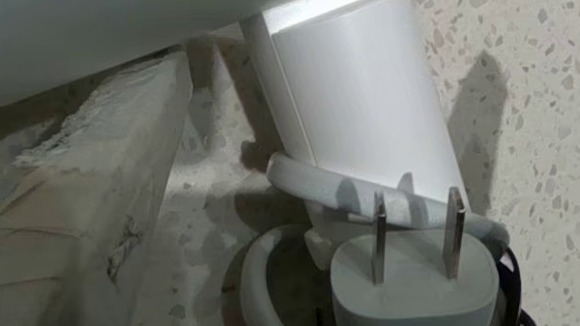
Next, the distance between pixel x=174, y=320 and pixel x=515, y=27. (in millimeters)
About 121 millimeters

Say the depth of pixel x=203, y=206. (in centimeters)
About 15.0 centimeters

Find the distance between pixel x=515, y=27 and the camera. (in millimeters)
About 175 millimeters

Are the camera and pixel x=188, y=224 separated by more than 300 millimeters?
No

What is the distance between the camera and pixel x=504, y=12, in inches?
About 6.8 inches

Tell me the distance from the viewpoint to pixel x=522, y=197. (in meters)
About 0.184 meters

